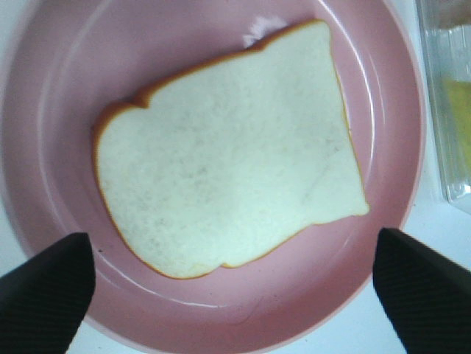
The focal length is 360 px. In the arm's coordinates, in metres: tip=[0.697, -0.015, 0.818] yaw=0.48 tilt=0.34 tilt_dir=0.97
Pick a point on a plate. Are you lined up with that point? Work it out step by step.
Plate: pixel (87, 53)
Spot straight below the gripper: (196, 203)
Offset right in the image ≈ -0.046 m
Offset up in the image ≈ 0.068 m
Image right, in the arm's axes = (cos(yaw), sin(yaw)) = (cos(0.48), sin(0.48)) = (0.887, 0.462)
Image up, in the arm's axes = (-sin(yaw), cos(yaw)) = (-0.462, 0.887)
Move = offset right × image right + offset up × image up = -0.046 × (0.887, 0.462) + 0.068 × (-0.462, 0.887) = (-0.072, 0.039) m
Target = tip + move = (0.697, -0.015) + (-0.072, 0.039) = (0.625, 0.024) m
Distance to move = √((-0.072)² + 0.039²) = 0.082 m
Lined up (within 0.02 m)? 0.082 ≥ 0.02, so no
